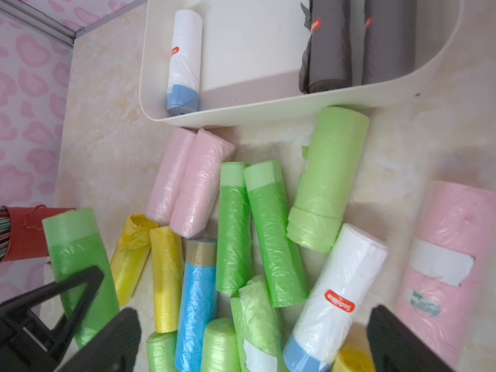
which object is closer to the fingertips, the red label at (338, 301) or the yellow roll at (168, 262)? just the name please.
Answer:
the red label
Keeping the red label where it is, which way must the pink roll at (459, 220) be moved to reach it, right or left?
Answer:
left
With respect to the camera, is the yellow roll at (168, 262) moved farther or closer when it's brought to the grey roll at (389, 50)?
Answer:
closer
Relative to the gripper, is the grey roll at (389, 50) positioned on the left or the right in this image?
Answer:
right
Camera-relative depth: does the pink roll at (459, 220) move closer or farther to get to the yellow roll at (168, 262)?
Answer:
farther
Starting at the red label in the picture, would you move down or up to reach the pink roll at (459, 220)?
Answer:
up
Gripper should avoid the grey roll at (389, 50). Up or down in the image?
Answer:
down
